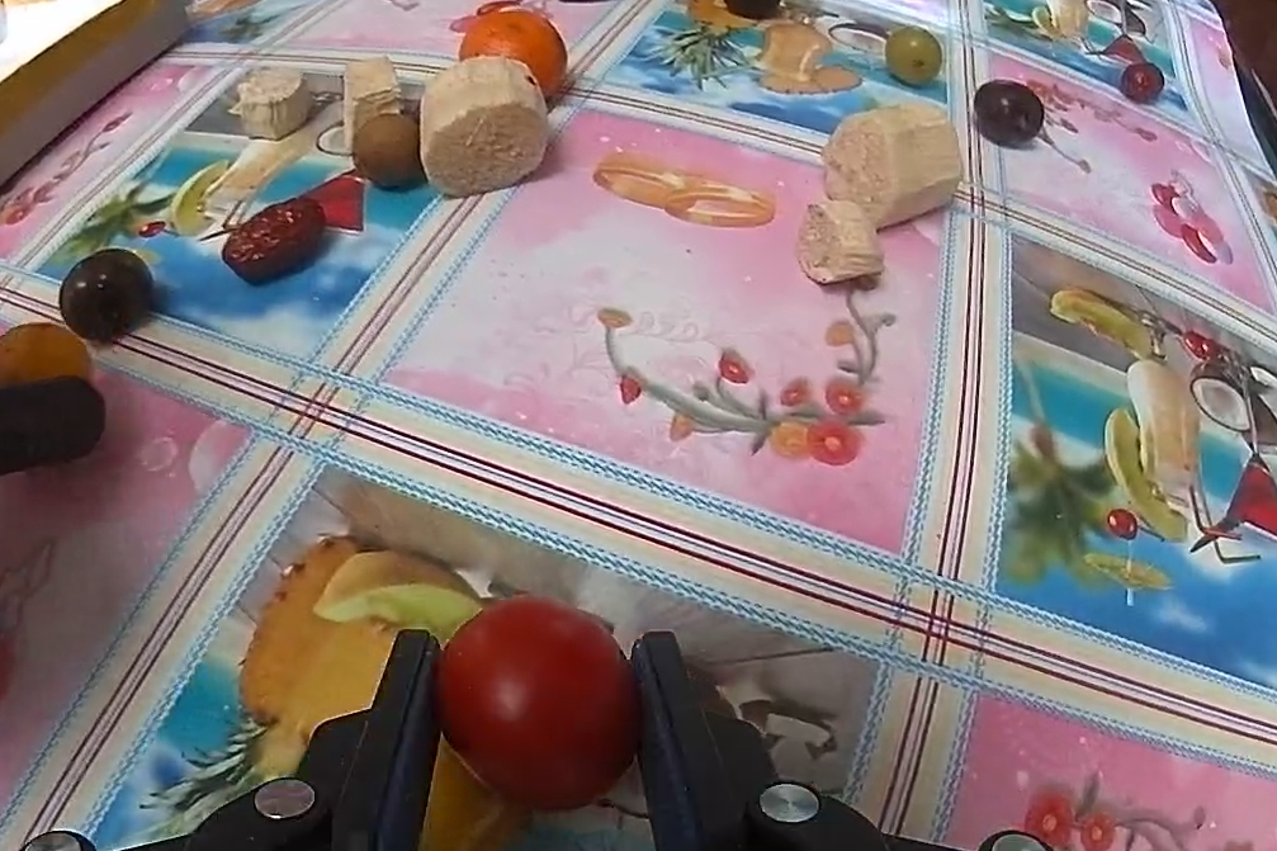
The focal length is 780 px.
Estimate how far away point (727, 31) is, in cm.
27.7
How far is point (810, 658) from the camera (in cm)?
13.6
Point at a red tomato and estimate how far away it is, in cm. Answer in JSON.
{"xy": [535, 694], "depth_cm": 10.0}
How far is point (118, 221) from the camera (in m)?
0.230
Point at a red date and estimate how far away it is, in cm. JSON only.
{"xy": [282, 236], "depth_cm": 19.7}
